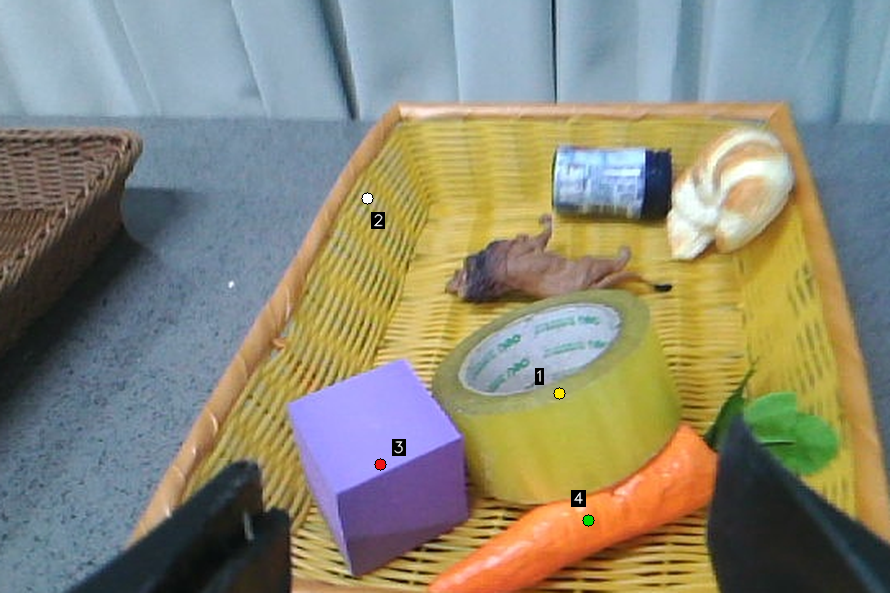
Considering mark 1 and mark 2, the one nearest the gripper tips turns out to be mark 1.
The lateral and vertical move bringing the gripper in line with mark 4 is 43 millimeters right and 138 millimeters down.
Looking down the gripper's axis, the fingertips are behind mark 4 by 187 millimeters.
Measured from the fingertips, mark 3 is 213 millimeters away.
